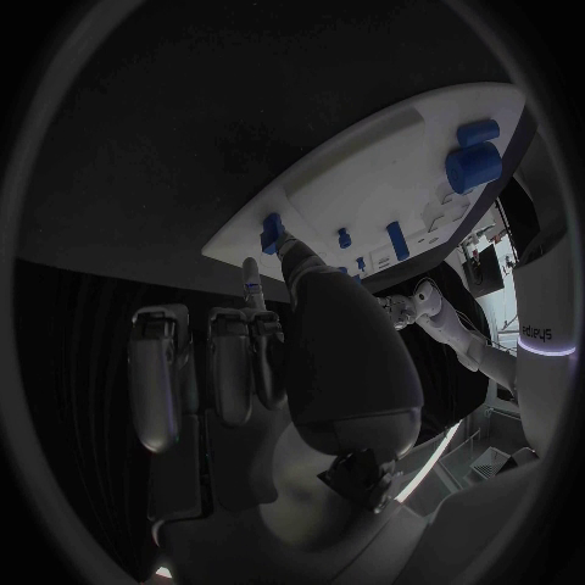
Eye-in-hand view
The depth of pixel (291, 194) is 110mm.
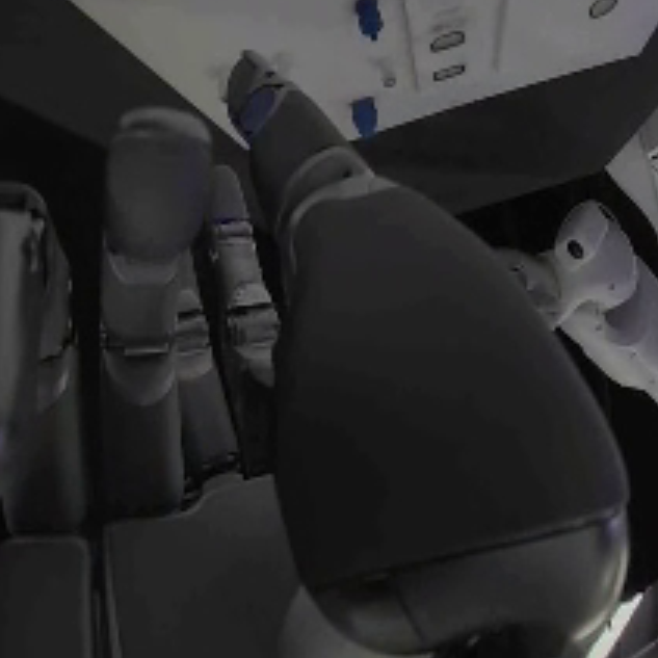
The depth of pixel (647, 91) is 377mm.
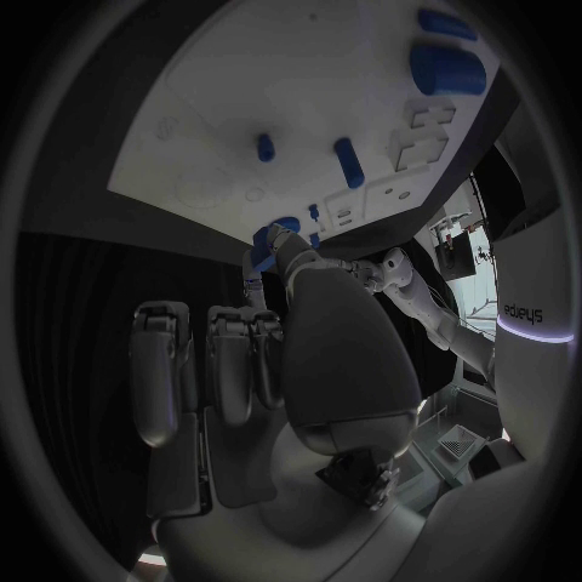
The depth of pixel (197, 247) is 271mm.
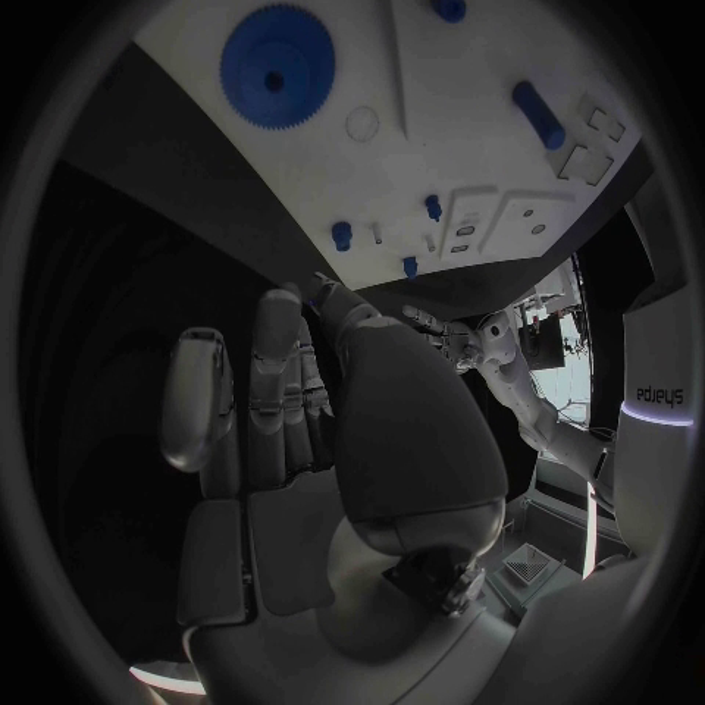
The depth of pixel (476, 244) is 235mm.
